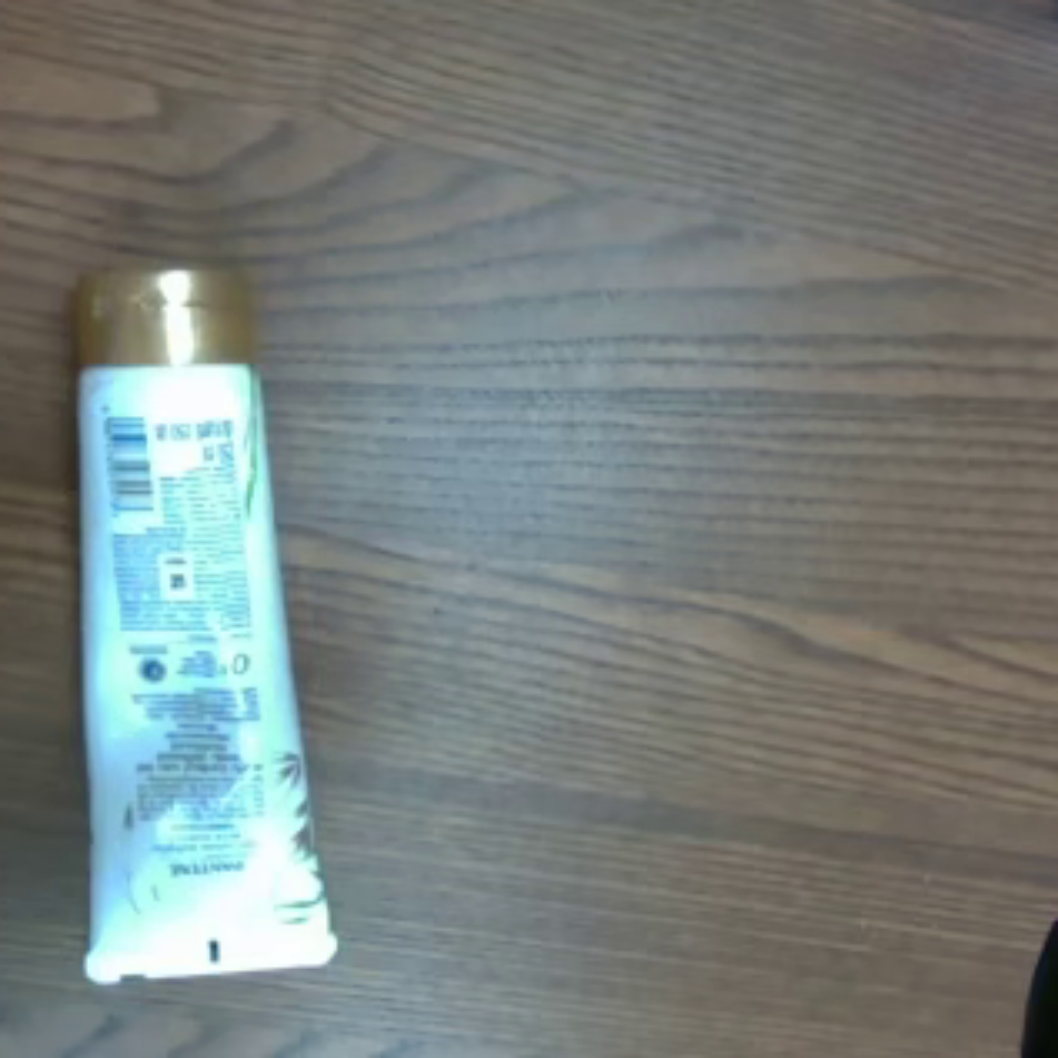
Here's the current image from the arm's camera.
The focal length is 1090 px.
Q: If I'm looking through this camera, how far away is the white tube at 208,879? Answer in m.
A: 0.324 m.
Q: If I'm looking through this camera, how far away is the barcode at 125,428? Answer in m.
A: 0.290 m.
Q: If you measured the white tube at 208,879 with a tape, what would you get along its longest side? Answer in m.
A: I'd guess 0.210 m.
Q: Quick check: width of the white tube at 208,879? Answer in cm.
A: 5.7 cm
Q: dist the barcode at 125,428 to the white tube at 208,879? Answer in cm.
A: About 13.5 cm, straight-line.
